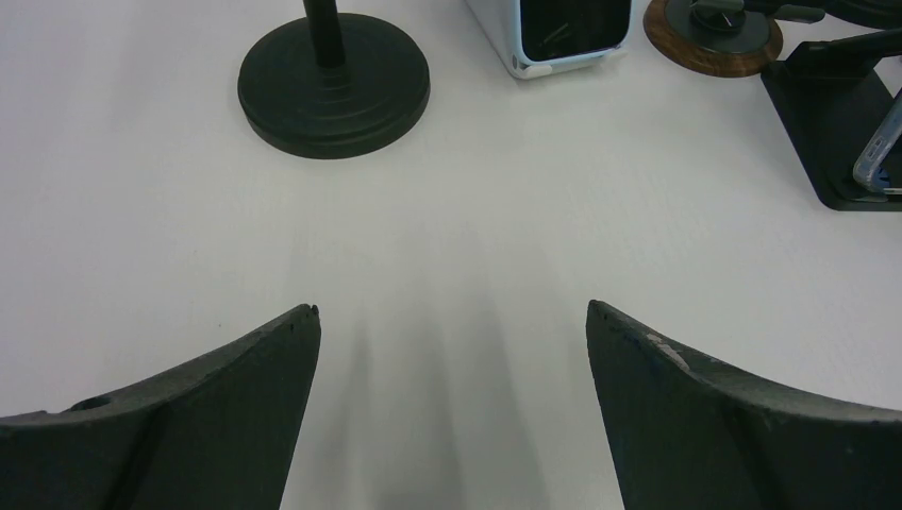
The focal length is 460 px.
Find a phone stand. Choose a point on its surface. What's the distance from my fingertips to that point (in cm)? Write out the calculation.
Where the fingertips would meet: at (452, 314), depth: about 14.9 cm
Phone stand: at (333, 79), depth: about 26.0 cm
Ahead = object depth - fingertip depth = 26.0 - 14.9 = 11.1 cm
Right of the fingertips: about -6.9 cm
Down from the fingertips: about -12.0 cm
Straight-line distance = sqrt(ahead^2 + right^2 + down^2) = sqrt(11.1^2 + (-6.9)^2 + (-12.0)^2) = 17.7 cm
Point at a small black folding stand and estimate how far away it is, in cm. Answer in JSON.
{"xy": [831, 98], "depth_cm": 27.5}
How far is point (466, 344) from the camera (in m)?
0.205
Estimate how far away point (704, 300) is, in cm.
21.9
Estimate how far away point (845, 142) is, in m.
0.258
